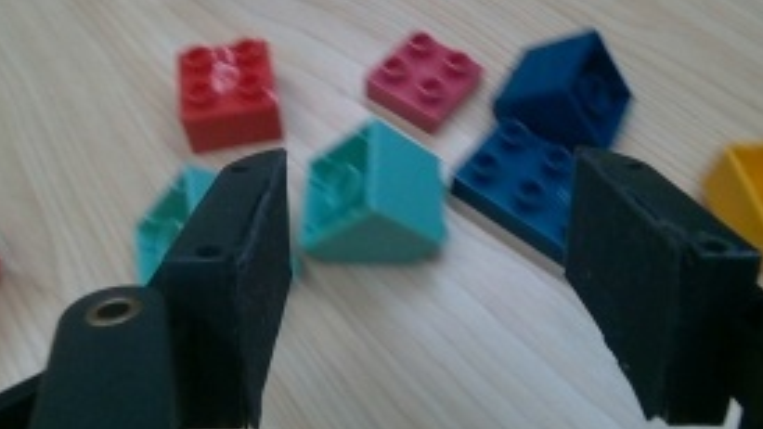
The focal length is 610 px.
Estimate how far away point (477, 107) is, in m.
0.219
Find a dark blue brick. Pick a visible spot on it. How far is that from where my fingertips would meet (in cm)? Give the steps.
Where the fingertips would meet: at (425, 186), depth: about 11.2 cm
Dark blue brick: at (563, 90), depth: about 18.6 cm
Forward = object depth - fingertip depth = 18.6 - 11.2 = 7.4 cm
Right of the fingertips: about 4.8 cm
Down from the fingertips: about -2.5 cm
Straight-line distance = sqrt(forward^2 + right^2 + down^2) = sqrt(7.4^2 + 4.8^2 + (-2.5)^2) = 9.2 cm
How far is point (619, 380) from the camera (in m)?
0.161
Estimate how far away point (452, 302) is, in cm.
17.4
